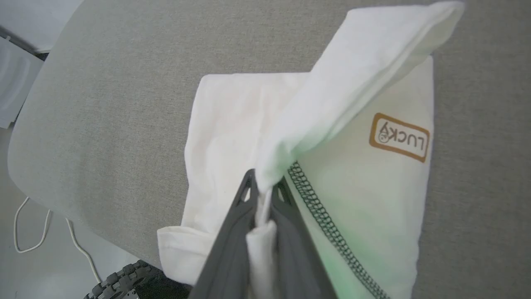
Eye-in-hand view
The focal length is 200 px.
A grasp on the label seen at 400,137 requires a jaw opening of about 0.8 in.
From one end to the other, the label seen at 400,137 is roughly 1.6 in.
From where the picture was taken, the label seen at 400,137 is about 5.1 in away.
